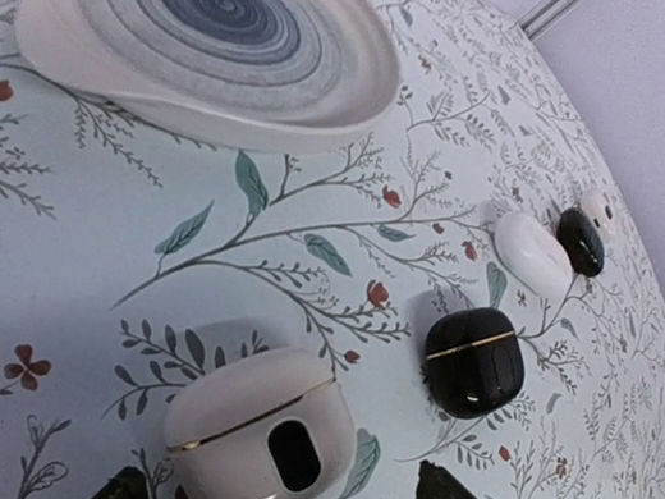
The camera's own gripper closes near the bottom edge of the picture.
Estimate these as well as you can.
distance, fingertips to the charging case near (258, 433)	1.6 centimeters
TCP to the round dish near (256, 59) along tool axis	13.6 centimeters
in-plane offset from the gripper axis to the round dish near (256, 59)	Left 1.2 centimeters and up 9.5 centimeters
